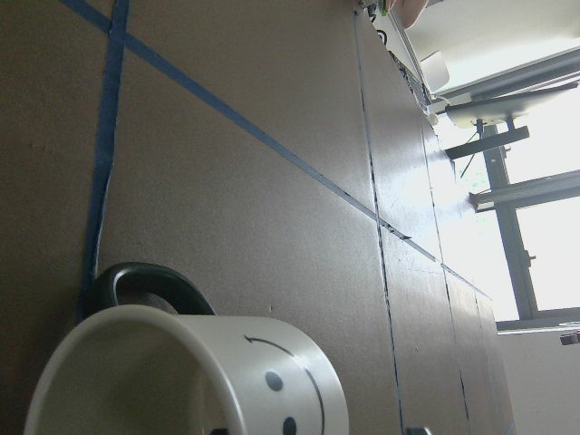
Operator: Depth of the spot at pixel (318, 228) from the viewer (centimeters)? Just the number.
Robot: 39.1
Operator: Please tell me whether the spot at pixel (101, 24) or the spot at pixel (150, 309) is farther from the camera.
Robot: spot at pixel (101, 24)
Operator: which of the spot at pixel (248, 366) and the spot at pixel (53, 316) does the camera see from farther away
Robot: spot at pixel (53, 316)
Operator: Identify the one closer to the camera: the spot at pixel (238, 246) or the spot at pixel (251, 65).
Robot: spot at pixel (238, 246)
Operator: If you measured straight from the spot at pixel (238, 246) to the spot at pixel (248, 366) with a ruler, what would you get (centimeters)? Just the number.
Robot: 15.5
